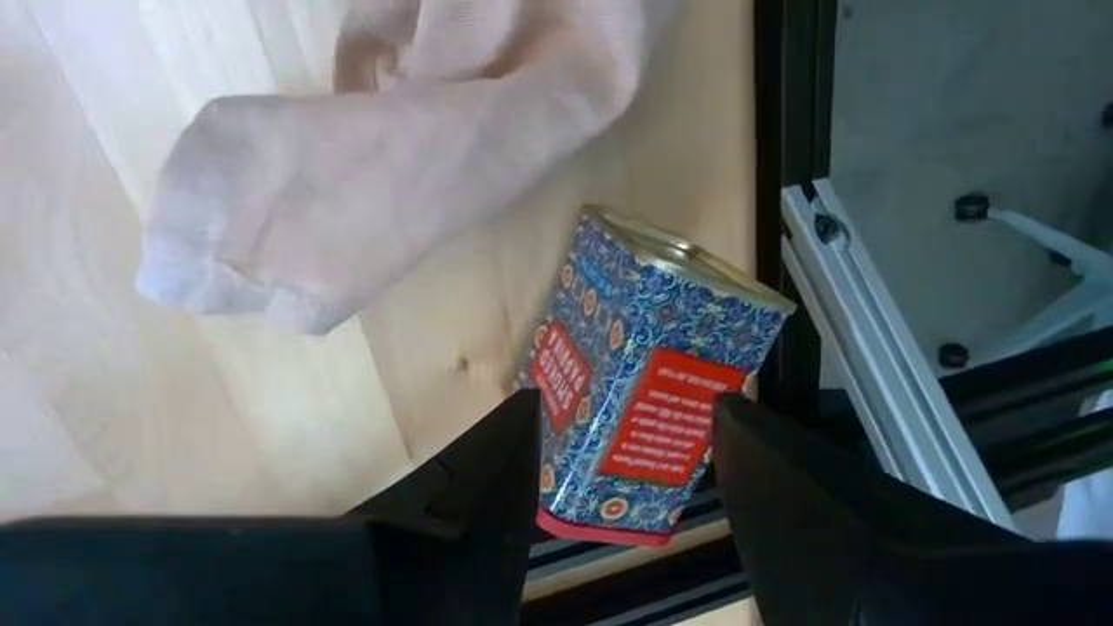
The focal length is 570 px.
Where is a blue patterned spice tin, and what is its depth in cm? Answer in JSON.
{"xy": [658, 329], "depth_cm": 13.4}
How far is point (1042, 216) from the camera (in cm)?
130.0
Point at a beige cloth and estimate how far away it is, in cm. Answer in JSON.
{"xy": [322, 185], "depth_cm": 12.1}
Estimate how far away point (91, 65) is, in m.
0.139
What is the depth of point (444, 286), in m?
0.185
